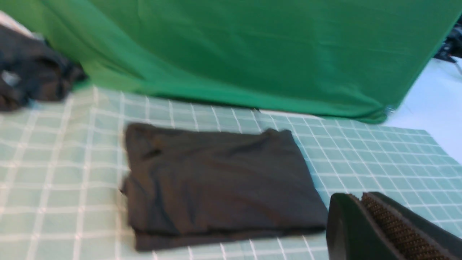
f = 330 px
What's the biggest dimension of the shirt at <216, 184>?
330 mm
